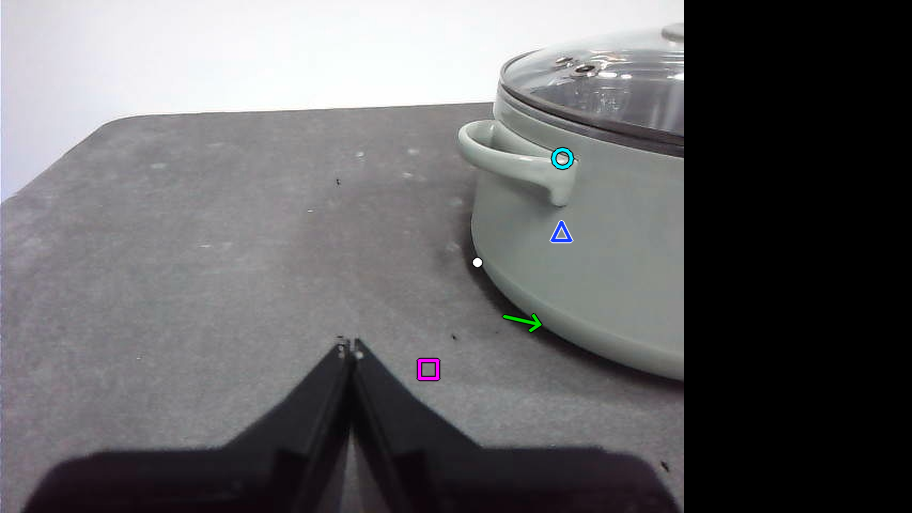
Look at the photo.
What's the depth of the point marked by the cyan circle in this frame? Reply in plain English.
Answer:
It's 0.237 m away.
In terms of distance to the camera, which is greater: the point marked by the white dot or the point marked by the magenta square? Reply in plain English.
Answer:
The point marked by the white dot is further.
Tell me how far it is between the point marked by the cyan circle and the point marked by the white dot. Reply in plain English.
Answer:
About 0.153 m apart.
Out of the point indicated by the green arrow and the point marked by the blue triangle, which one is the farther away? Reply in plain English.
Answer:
The point indicated by the green arrow is more distant.
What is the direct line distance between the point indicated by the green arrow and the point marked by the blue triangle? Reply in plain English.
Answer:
Approximately 0.088 m.
